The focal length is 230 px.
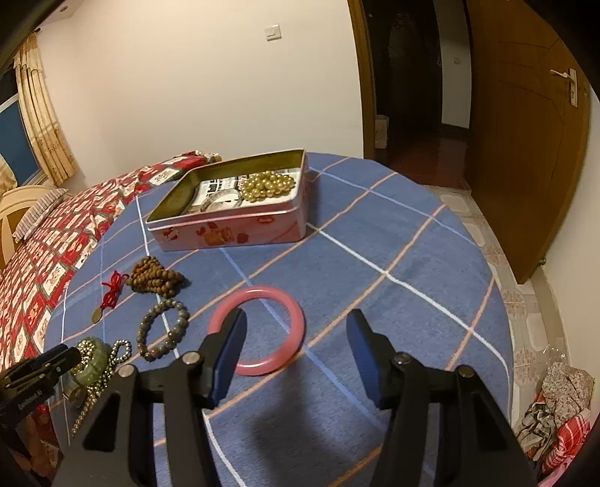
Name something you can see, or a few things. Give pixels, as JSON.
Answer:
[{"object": "pink bangle", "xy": [258, 329]}]

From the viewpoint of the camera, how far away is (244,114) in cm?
124.4

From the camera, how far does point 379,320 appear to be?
15.6cm

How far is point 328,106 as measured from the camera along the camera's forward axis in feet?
3.652

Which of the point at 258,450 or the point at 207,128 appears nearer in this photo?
the point at 258,450

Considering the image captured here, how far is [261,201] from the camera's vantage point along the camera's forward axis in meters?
0.305

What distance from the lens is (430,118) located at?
2.078 meters

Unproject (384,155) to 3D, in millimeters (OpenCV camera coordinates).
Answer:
(788, -867, 1736)

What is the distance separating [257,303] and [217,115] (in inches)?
60.30

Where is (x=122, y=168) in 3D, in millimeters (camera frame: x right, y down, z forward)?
(-1744, -895, 1735)

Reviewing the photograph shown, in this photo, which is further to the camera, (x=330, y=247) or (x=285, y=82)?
(x=285, y=82)

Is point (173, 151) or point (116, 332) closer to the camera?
point (116, 332)

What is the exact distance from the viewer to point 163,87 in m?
1.120

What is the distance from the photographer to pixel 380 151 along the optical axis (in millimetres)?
1797

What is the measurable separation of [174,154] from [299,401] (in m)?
1.956

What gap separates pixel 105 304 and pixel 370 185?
377mm

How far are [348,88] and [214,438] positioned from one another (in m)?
1.424

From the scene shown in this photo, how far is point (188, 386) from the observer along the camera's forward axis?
0.195 ft
